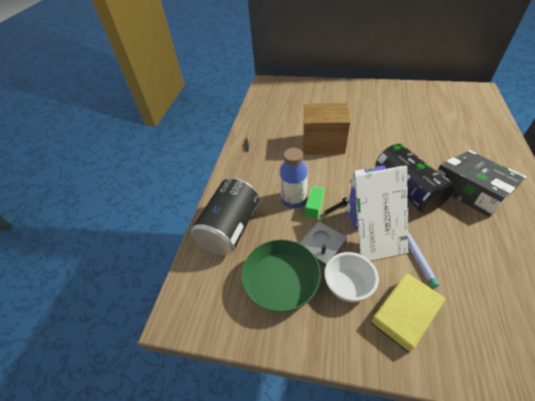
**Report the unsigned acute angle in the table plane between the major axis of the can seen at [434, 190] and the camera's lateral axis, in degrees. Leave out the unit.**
64

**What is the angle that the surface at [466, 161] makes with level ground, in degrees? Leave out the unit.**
20

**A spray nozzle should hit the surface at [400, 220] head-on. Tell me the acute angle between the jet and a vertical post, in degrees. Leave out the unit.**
59

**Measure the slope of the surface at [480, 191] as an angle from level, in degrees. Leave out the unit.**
89

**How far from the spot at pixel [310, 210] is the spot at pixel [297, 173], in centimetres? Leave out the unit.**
7

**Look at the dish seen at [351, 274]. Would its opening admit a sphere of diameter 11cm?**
No.

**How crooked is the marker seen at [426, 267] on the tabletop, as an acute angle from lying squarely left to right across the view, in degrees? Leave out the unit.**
80

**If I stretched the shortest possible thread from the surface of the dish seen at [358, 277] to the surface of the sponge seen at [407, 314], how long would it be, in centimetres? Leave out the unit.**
2

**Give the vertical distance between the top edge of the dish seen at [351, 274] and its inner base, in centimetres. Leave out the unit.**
3

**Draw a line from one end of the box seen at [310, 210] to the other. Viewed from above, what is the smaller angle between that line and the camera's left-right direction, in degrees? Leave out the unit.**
72

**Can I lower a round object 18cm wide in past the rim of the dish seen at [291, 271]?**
No.

